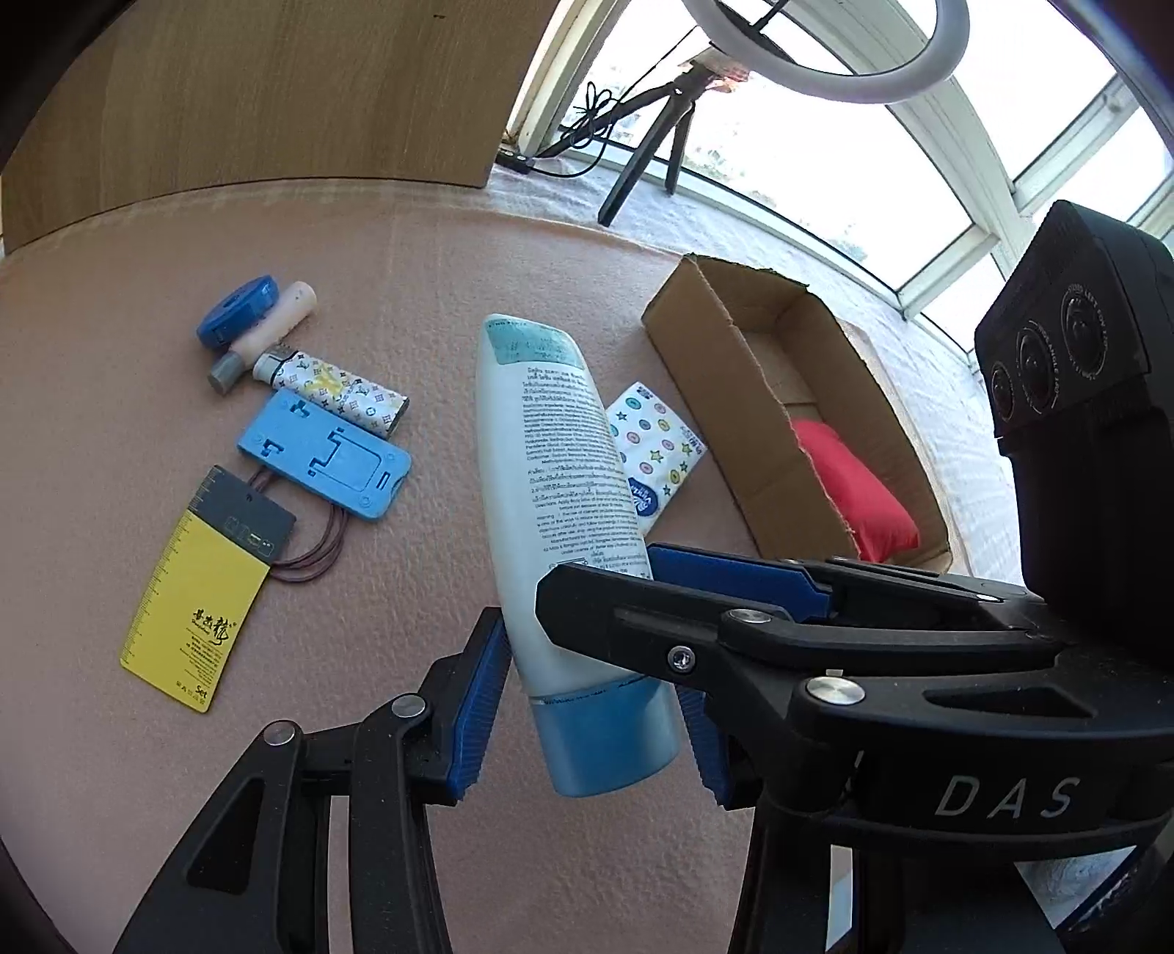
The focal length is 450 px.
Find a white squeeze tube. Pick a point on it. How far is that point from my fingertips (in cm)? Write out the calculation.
Where the fingertips would meet: pixel (589, 618), depth: about 13.1 cm
White squeeze tube: pixel (556, 494), depth: about 11.6 cm
Forward = object depth - fingertip depth = 11.6 - 13.1 = -1.5 cm
Right of the fingertips: about -0.8 cm
Down from the fingertips: about -3.6 cm
Distance = sqrt(forward^2 + right^2 + down^2) = sqrt((-1.5)^2 + (-0.8)^2 + (-3.6)^2) = 4.0 cm
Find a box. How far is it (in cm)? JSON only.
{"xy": [743, 385], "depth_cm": 24.0}
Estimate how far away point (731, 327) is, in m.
0.237
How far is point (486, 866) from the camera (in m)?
0.133
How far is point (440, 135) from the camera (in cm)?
26.2
